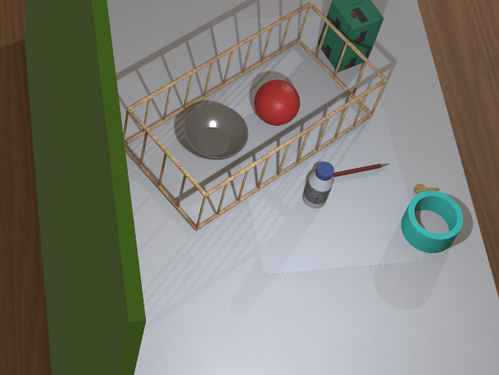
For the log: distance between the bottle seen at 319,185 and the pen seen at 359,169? approximately 0.13 meters
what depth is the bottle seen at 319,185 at approximately 2.25 meters
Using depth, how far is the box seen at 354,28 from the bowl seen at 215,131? approximately 0.31 meters
